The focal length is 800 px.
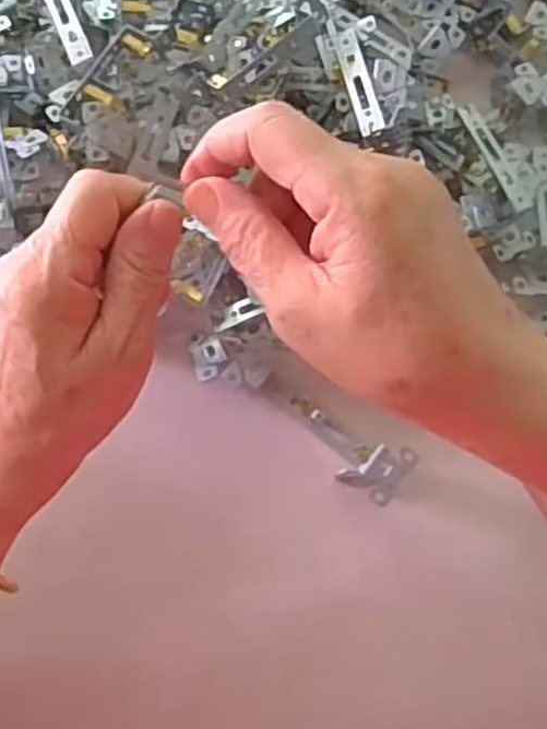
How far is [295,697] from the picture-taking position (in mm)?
424

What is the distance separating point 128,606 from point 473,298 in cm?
26.3

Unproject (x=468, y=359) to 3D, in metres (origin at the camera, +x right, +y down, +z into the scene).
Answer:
(0.064, -0.003, 0.263)

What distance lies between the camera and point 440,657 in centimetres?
42.9

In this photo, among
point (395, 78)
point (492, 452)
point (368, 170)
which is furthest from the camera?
point (395, 78)

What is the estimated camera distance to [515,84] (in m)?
0.478

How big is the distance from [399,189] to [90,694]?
11.94 inches

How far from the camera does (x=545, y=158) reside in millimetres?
446

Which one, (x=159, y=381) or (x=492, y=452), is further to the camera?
(x=159, y=381)

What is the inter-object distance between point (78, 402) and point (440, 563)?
0.716ft

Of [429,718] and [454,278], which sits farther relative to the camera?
[429,718]

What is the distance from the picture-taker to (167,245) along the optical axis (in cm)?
31.0

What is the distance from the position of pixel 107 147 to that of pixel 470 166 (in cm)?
21.1

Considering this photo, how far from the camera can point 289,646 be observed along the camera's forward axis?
0.429m

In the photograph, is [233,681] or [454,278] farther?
[233,681]

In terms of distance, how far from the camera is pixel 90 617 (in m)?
0.430

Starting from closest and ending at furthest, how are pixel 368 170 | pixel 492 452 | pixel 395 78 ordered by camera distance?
pixel 368 170
pixel 492 452
pixel 395 78

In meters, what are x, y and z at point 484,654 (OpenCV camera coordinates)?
(0.106, 0.142, 0.428)

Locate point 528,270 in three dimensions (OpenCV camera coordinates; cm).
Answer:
(14.3, -5.4, 44.3)

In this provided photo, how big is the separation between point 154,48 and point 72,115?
6.3cm

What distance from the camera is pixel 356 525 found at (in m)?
0.433

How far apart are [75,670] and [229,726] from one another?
0.081 metres

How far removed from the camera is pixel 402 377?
0.864 feet
